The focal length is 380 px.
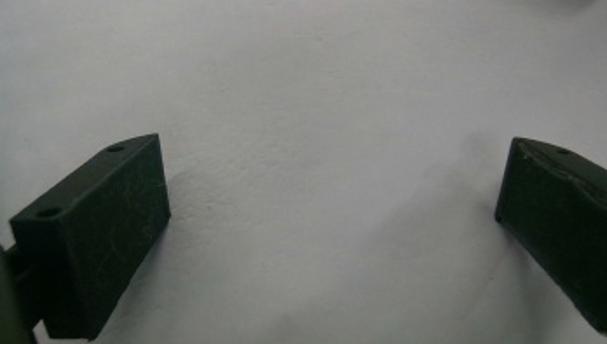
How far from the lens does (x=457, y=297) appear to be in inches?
3.63

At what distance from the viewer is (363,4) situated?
130mm

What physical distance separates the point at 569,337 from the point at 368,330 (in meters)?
0.048

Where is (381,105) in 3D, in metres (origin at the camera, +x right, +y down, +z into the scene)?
(0.024, -0.020, 0.114)

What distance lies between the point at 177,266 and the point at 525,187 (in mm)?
83

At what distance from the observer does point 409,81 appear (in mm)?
118

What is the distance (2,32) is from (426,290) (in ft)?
0.494

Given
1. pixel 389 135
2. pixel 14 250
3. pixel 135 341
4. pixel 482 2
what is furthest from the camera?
pixel 482 2

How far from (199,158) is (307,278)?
44 millimetres

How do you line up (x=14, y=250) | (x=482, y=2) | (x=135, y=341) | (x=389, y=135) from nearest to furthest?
(x=14, y=250) < (x=135, y=341) < (x=389, y=135) < (x=482, y=2)

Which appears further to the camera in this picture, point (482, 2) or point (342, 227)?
point (482, 2)

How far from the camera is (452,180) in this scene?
105 mm

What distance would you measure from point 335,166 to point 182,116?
0.047m

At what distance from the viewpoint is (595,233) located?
0.211 feet

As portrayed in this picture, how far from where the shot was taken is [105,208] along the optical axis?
67 mm

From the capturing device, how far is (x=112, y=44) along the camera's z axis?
0.121 m

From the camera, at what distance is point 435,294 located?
0.092 m

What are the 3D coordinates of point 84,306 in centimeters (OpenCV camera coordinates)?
(-3.5, 2.2, 6.2)

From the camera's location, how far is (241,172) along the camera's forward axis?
0.105 metres

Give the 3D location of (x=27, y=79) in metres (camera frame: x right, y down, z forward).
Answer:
(-0.084, -0.028, 0.115)

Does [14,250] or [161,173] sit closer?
[14,250]

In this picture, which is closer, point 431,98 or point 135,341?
point 135,341
